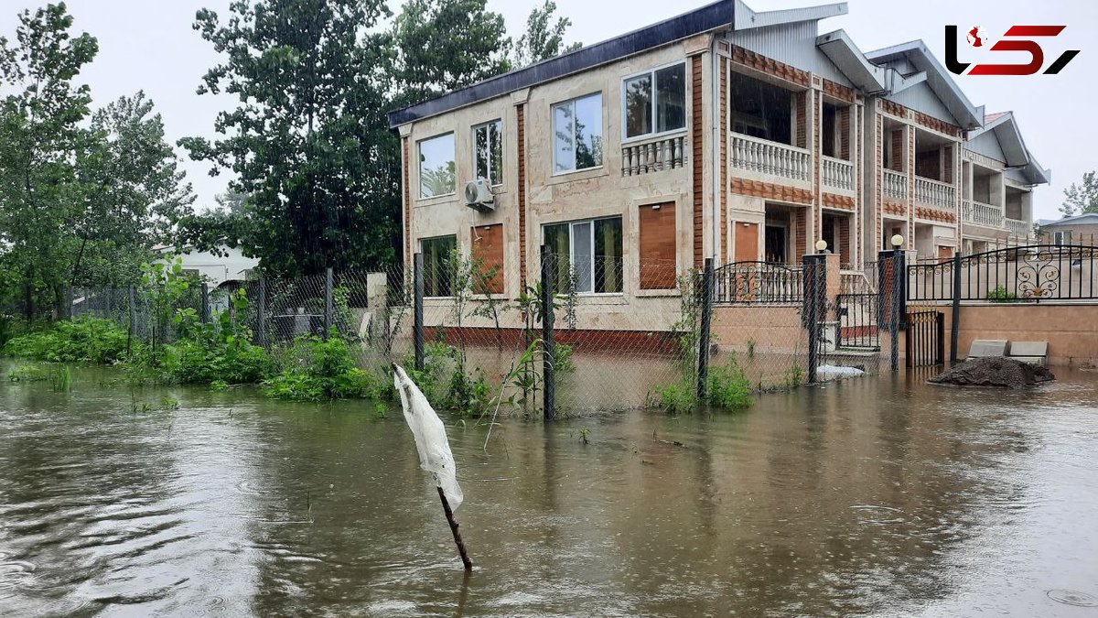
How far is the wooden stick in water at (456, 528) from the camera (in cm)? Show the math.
Edge pixels: (439, 486), (470, 571)
Physical size: about 40.3 cm
Apparent size = sqrt((470 - 439)^2 + (571 - 486)^2) = 90 px
Focal length: about 800 px
Depth = focal length * physical size / apparent size = 800 * 40.3 / 90 = 358.2 cm
